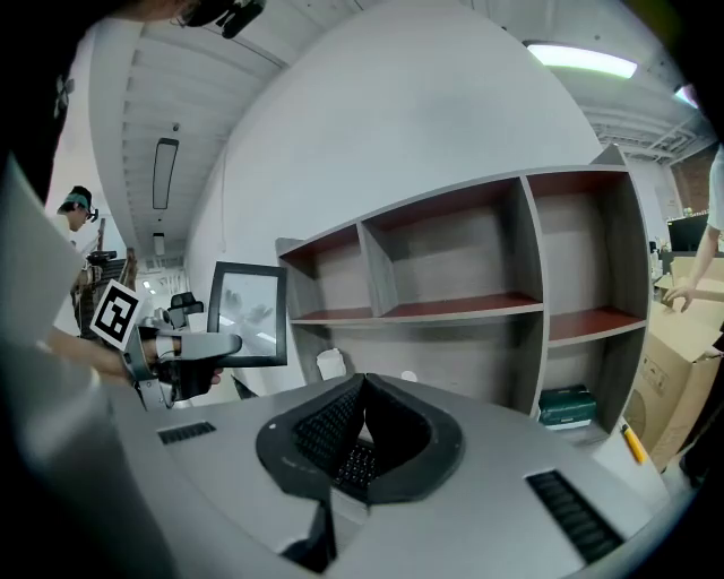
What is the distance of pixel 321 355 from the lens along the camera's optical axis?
0.560m

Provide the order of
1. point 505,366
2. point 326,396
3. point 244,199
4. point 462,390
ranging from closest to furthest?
1. point 326,396
2. point 505,366
3. point 462,390
4. point 244,199

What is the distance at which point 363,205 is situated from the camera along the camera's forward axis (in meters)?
0.475

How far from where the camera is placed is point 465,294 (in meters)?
0.367

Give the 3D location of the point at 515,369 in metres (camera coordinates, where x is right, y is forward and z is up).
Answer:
(0.370, 0.311, -0.197)

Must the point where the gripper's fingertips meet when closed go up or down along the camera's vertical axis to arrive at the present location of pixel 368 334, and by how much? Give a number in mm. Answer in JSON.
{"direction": "down", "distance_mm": 90}

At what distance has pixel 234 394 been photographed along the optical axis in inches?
30.76

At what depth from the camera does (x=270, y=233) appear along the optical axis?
737 millimetres

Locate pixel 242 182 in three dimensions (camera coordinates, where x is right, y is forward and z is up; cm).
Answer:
(-80.3, 89.0, 70.6)

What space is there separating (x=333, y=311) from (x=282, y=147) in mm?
830

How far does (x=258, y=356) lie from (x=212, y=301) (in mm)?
106

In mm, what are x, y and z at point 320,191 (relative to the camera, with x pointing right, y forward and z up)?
(-152, 552, 346)

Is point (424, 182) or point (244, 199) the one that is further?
point (244, 199)

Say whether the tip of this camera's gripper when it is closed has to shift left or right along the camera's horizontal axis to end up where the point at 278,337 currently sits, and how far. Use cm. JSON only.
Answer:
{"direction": "left", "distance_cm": 11.4}

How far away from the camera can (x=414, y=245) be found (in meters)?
0.415

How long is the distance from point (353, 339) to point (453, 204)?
475 mm

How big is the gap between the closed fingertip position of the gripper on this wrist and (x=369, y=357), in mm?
458

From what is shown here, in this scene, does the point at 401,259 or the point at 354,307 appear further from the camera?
the point at 354,307

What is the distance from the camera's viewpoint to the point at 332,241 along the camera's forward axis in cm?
46.5

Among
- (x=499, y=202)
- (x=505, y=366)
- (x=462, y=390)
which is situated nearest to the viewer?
(x=499, y=202)

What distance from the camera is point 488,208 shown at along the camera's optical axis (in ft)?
1.027

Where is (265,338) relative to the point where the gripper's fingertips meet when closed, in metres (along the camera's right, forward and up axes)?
(-0.130, 0.109, -0.017)

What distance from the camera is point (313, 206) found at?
57.6 cm

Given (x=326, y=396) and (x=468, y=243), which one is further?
(x=468, y=243)

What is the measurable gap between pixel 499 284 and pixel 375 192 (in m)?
0.400

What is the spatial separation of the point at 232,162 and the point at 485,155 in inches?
67.30

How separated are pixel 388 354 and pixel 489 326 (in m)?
0.287
